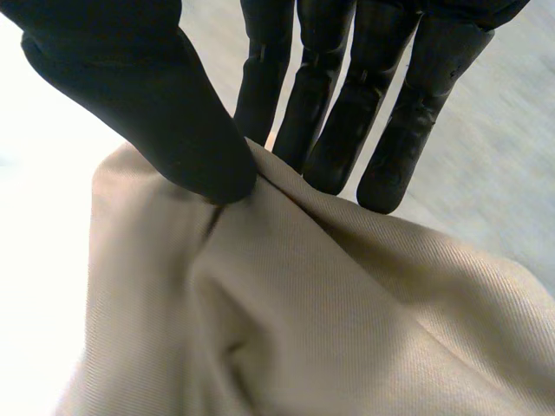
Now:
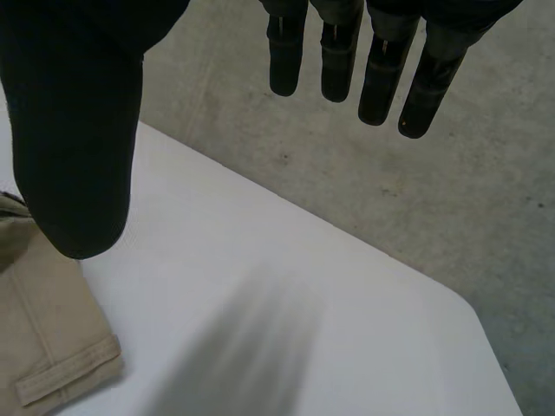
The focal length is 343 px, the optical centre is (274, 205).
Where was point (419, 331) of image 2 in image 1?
out of view
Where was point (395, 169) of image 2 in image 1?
out of view
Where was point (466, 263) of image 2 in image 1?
out of view
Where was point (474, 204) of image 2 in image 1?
out of view
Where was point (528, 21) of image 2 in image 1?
out of view
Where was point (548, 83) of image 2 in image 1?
out of view
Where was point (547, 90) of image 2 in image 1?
out of view
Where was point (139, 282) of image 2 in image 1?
out of view
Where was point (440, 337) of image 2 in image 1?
out of view
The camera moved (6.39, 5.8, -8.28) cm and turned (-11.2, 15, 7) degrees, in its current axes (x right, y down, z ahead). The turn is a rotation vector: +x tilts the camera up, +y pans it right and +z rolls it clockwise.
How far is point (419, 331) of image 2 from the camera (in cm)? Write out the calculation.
In image 1: out of view, so can't triangulate
Estimated depth ≈ 48.0 cm
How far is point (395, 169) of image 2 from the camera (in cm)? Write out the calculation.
In image 1: out of view, so can't triangulate
Estimated depth ≈ 62.0 cm
